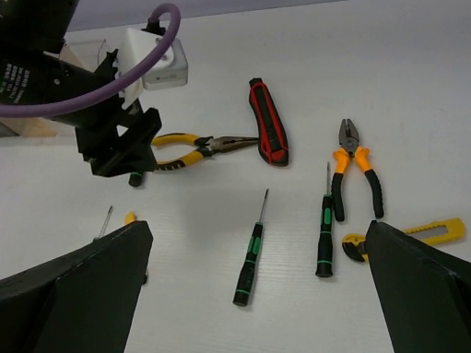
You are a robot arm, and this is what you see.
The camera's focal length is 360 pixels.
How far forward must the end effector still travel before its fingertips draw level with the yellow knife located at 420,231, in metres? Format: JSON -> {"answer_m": 0.13}
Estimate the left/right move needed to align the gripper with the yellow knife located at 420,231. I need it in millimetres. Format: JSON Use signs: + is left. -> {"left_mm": -176}
